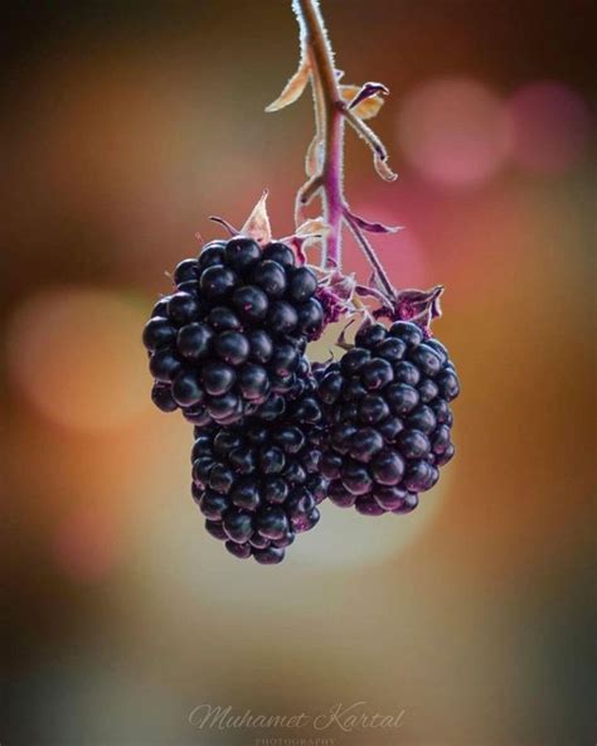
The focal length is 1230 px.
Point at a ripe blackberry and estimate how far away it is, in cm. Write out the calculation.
Location: (386, 417)
Endpoints: (370, 513), (403, 321)
Size in the image = √((403 - 370)² + (513 - 321)²) = 195 px
Real size ≈ 2.2 cm
Depth = focal length × real size / size in the image = 1230 × 2.2 / 195 = 13.9 cm
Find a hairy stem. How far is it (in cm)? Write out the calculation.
Location: (369, 255)
Endpoints: (346, 211), (392, 295)
Size in the image = √((392 - 346)² + (295 - 211)²) = 96 px
Real size ≈ 1.1 cm
Depth = focal length × real size / size in the image = 1230 × 1.1 / 96 = 14.1 cm
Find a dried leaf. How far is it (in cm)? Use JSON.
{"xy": [258, 223], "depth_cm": 14.0}
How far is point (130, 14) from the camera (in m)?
0.21
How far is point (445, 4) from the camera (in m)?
0.21
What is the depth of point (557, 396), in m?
0.22
